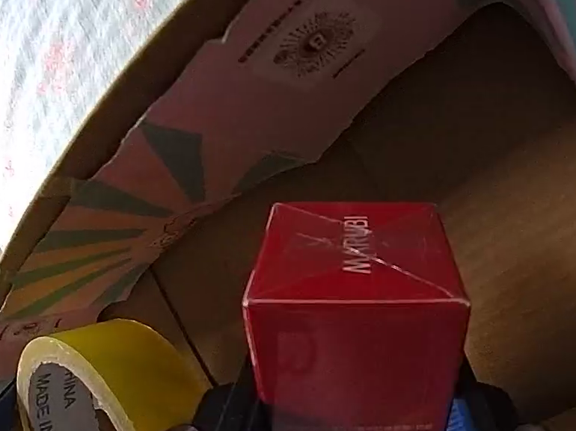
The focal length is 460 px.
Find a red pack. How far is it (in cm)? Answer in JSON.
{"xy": [352, 301], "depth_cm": 8.3}
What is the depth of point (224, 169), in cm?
15.4
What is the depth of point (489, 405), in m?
0.09
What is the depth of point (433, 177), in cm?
16.5
